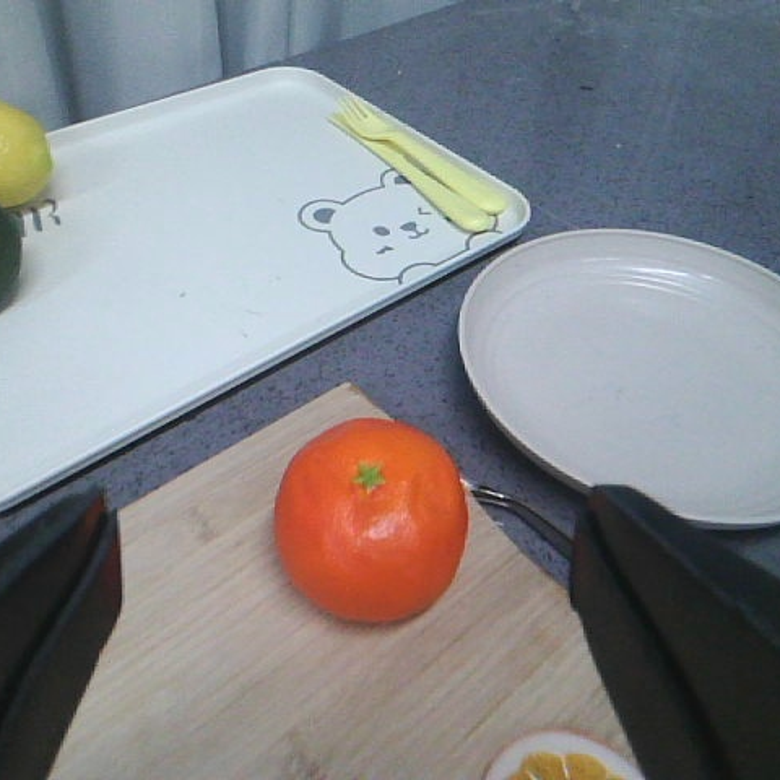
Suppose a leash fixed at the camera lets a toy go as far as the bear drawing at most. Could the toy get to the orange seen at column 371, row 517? Yes.
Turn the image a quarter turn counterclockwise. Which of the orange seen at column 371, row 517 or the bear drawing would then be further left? The bear drawing.
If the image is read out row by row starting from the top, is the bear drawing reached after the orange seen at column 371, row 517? No.
